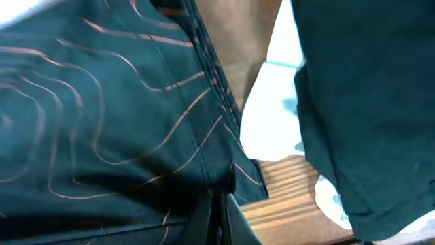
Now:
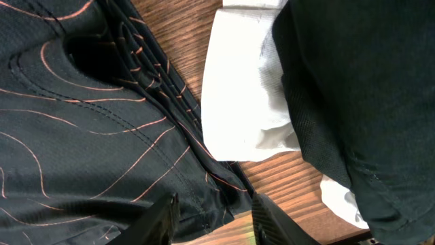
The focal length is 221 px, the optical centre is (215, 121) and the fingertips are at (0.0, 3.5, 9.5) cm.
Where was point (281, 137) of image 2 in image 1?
[292, 144]
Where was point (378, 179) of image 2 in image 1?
[354, 177]
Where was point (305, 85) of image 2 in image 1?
[311, 111]
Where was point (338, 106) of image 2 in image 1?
[329, 124]
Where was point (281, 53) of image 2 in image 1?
[298, 92]
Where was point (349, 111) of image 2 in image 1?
[335, 128]
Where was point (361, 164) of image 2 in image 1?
[343, 165]
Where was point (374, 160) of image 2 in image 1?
[351, 161]
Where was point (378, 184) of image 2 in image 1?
[355, 181]
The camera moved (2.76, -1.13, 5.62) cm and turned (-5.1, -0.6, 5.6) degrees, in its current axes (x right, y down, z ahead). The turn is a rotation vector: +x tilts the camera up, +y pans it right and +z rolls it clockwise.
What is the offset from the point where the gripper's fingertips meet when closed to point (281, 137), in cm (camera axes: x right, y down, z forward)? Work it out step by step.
Match in image 1: (292, 144)
Lens distortion: small
Without the rotation = (292, 144) rotated by (5.1, 0.6, -5.6) degrees = (295, 117)
Parallax in y = 117 - 137 = -20 px
Pixels from centre = 117 - 121 = -4 px
Depth = (focal length * move down - pixels from centre * move ahead) / parallax = (221 * (-1.13) - (-4) * 5.62) / (-20) = (-249.73 - (-22.48)) / (-20) = -227.25 / (-20) = 11.4 cm
Right of the camera = (x - centre x) * depth / focal length = (281 - 215) * 11.4 / 221 = 3.4 cm
Down from the camera = (y - centre y) * depth / focal length = (137 - 121) * 11.4 / 221 = 0.8 cm
From the fingertips = (right, down, depth) - fingertips = (3.4, 0.8, 11.4) - (0.0, 3.5, 9.5) = (3.4, -2.7, 1.9) cm
Between the fingers? no
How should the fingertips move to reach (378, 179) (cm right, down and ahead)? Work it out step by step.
Match in image 1: (354, 177)
Lens distortion: small
Without the rotation = (354, 177) rotated by (5.1, 0.6, -5.6) degrees = (359, 143)
Parallax in y = 143 - 179 = -36 px
Pixels from centre = 143 - 121 = 22 px
Depth = (focal length * move down - pixels from centre * move ahead) / parallax = (221 * (-1.13) - 22 * 5.62) / (-36) = (-249.73 - 123.64) / (-36) = -373.37 / (-36) = 10.4 cm
Right of the camera = (x - centre x) * depth / focal length = (378 - 215) * 10.4 / 221 = 7.7 cm
Down from the camera = (y - centre y) * depth / focal length = (179 - 121) * 10.4 / 221 = 2.7 cm
From the fingertips = (right, down, depth) - fingertips = (7.7, 2.7, 10.4) - (0.0, 3.5, 9.5) = (7.7, -0.8, 0.9) cm
Between the fingers? no
